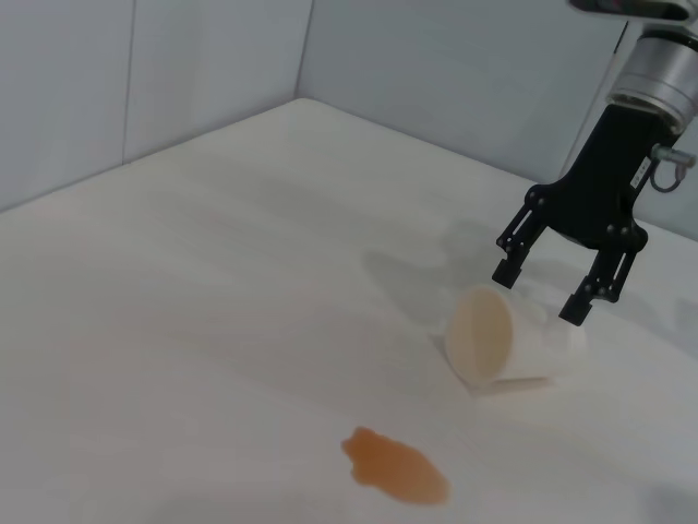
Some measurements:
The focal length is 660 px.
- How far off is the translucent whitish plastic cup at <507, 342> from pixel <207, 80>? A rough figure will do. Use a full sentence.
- The distance separating pixel <207, 80> and the translucent whitish plastic cup at <507, 342> is roughly 44 cm.
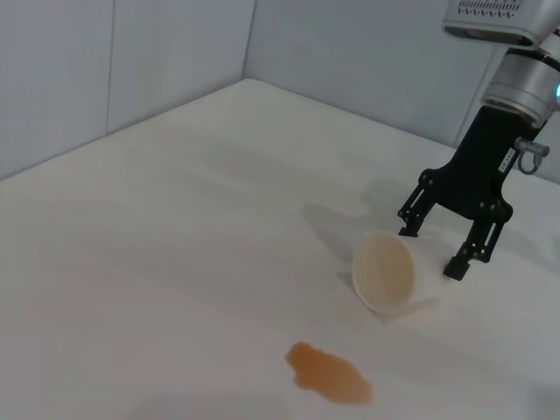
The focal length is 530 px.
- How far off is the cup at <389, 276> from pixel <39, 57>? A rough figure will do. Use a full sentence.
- The distance separating pixel <39, 57> and the cup at <389, 276> is roughly 38 cm.
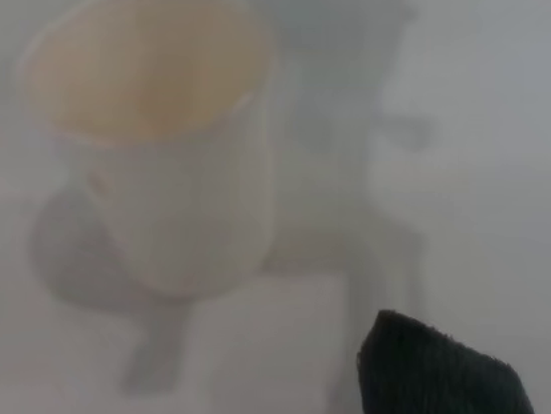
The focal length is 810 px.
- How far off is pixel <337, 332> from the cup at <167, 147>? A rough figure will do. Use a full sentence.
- The distance separating the cup at <167, 147> and pixel <337, 332> is roughly 9 cm.
